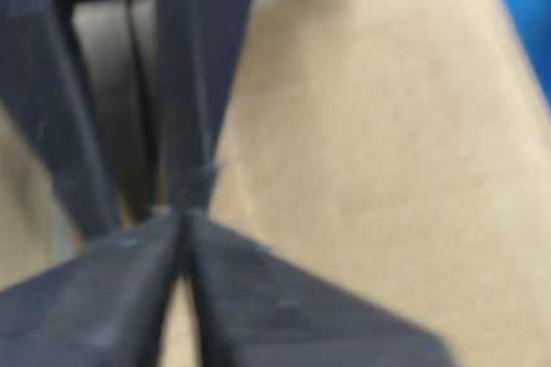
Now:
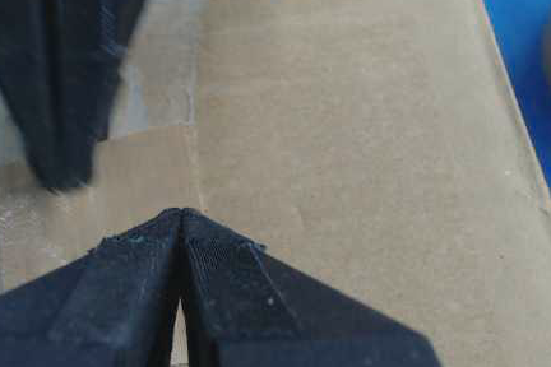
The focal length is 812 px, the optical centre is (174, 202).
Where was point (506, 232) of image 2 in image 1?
[531, 206]
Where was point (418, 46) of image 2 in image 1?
[436, 37]
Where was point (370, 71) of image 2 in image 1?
[392, 66]
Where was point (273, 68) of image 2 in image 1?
[302, 72]
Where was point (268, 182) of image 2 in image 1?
[308, 181]
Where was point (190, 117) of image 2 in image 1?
[230, 127]
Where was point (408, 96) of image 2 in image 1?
[430, 86]
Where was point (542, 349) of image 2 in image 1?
out of view
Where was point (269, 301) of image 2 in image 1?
on the gripper
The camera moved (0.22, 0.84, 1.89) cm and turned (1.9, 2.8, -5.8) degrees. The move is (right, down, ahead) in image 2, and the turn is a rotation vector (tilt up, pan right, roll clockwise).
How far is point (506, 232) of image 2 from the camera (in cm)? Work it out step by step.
Match in image 1: (531, 206)
Lens distortion: small
Without the rotation = (531, 206) rotated by (-1.9, -2.8, 5.8) degrees = (482, 266)
Parallax in y = 266 − 232 = 34 px
Pixels from centre = 266 − 202 = 64 px
Depth = (focal length × move down − pixels from centre × move ahead) / parallax = (812 × 0.84 − 64 × 1.89) / 34 = (682.08 − 120.96) / 34 = 561.12 / 34 = 16.5 cm
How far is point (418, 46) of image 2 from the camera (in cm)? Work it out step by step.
Match in image 1: (436, 37)
Lens distortion: small
Without the rotation = (436, 37) rotated by (-1.9, -2.8, 5.8) degrees = (405, 92)
Parallax in y = 92 − 46 = 46 px
Pixels from centre = 92 − 202 = -110 px
Depth = (focal length × move down − pixels from centre × move ahead) / parallax = (812 × 0.84 − (-110) × 1.89) / 46 = (682.08 − (-207.9)) / 46 = 889.98 / 46 = 19.3 cm
